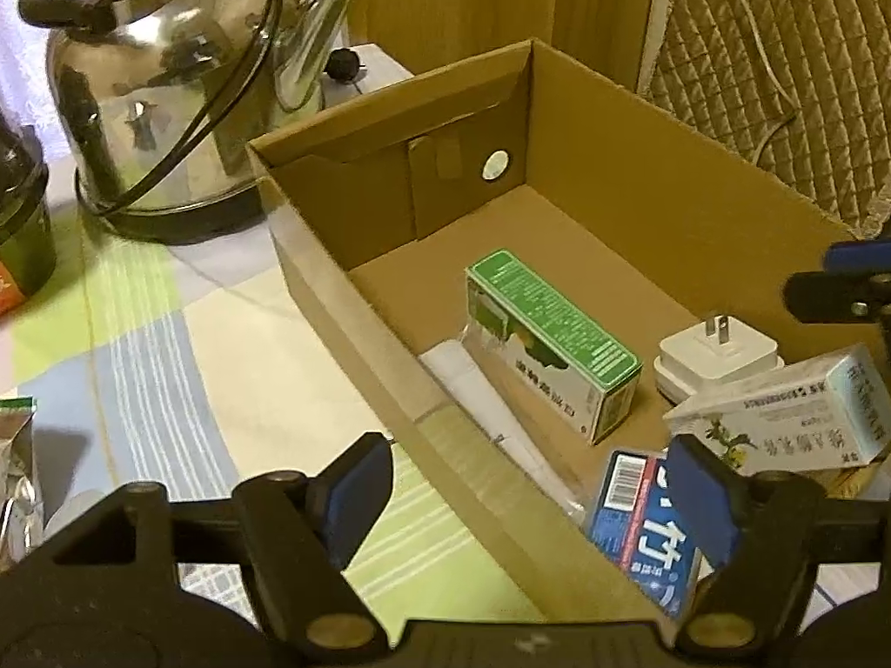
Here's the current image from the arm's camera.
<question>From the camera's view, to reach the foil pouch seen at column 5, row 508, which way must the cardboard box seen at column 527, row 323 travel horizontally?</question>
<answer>Left</answer>
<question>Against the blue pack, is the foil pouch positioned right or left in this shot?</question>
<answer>Left</answer>
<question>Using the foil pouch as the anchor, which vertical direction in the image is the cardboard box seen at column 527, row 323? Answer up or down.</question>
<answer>Up</answer>
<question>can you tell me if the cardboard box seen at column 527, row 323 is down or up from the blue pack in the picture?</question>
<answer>Up</answer>
